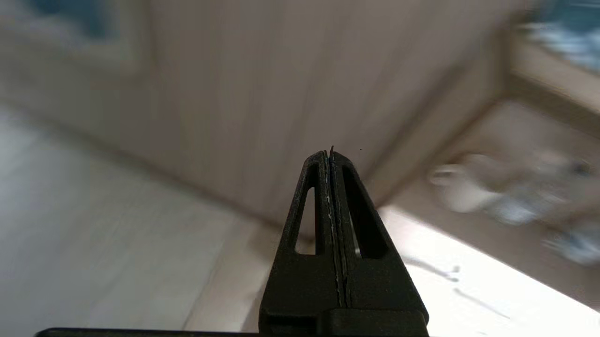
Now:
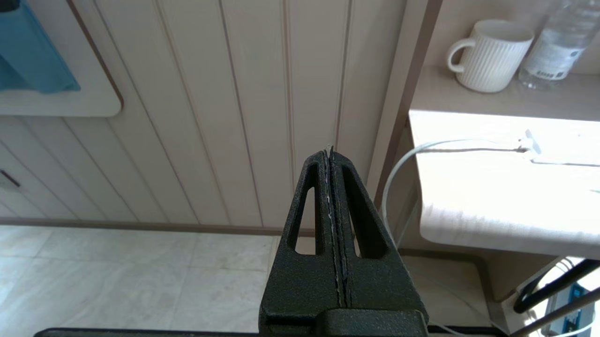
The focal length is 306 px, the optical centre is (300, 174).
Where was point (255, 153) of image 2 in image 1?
[252, 154]
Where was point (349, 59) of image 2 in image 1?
[361, 126]
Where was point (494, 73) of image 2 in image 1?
[465, 199]
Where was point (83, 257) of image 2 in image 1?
[65, 171]
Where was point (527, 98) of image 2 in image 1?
[483, 227]
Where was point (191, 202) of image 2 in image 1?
[180, 164]
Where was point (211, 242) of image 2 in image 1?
[185, 202]
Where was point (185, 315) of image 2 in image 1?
[141, 259]
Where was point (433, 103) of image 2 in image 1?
[407, 204]
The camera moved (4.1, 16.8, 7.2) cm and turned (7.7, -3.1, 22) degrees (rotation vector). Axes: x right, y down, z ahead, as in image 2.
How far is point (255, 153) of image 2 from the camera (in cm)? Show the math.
Match in image 1: (252, 154)
Lens distortion: small
Corrected for the turn = (252, 154) rotated by (-7.7, 3.1, -22) degrees = (272, 210)
Shift in y = 210 - 153 = 57 px
Pixels from centre = 210 - 174 = 36 px
Depth = (focal length * move down - pixels from centre * move ahead) / shift = (306 * 16.8 - 36 * 7.2) / 57 = (5140.8 - 259.2) / 57 = 4881.6 / 57 = 85.6 cm
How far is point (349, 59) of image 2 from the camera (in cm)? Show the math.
Match in image 1: (361, 126)
Lens distortion: small
Corrected for the turn = (361, 126) rotated by (-7.7, 3.1, -22) degrees = (362, 144)
Shift in y = 144 - 59 = 85 px
Pixels from centre = 144 - 174 = -30 px
Depth = (focal length * move down - pixels from centre * move ahead) / shift = (306 * 16.8 - (-30) * 7.2) / 85 = (5140.8 - (-216)) / 85 = 5356.8 / 85 = 63.0 cm
